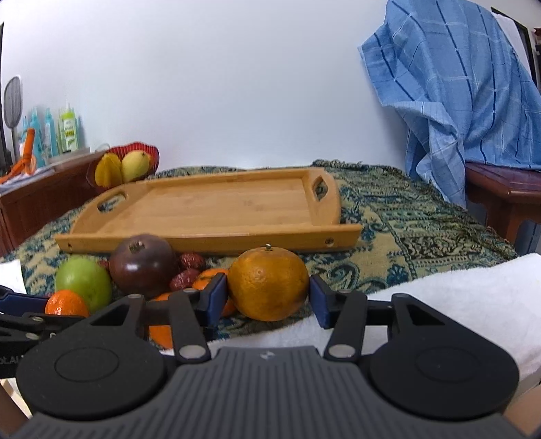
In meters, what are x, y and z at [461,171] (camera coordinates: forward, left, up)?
(0.474, -0.453, 0.111)

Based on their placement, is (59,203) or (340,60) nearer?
(59,203)

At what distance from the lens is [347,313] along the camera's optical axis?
0.259ft

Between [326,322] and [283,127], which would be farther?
[283,127]

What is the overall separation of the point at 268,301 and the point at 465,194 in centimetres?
61.5

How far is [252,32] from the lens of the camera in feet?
2.098

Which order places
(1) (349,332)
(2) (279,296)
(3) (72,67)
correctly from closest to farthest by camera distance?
1. (1) (349,332)
2. (2) (279,296)
3. (3) (72,67)

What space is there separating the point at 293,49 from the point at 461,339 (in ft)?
2.686

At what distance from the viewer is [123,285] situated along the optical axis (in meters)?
0.188

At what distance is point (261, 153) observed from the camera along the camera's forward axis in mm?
783

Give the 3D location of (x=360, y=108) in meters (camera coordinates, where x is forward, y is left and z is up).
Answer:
(0.710, -0.282, 0.345)

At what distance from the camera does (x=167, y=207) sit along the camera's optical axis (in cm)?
37.6

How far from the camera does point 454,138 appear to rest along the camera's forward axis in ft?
1.479

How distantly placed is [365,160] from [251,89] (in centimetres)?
42.2

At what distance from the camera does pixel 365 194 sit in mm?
394

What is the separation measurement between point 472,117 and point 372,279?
27.65 inches

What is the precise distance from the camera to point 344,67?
0.664 meters

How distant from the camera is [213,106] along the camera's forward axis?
73.8 centimetres

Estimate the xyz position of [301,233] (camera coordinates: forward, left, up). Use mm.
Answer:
(234, -28, -13)

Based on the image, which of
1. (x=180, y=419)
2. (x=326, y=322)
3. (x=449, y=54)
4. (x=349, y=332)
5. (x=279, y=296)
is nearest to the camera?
(x=180, y=419)

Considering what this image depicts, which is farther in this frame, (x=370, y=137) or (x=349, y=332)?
(x=370, y=137)

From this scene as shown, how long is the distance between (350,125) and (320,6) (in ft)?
1.374

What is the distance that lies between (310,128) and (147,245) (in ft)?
2.165
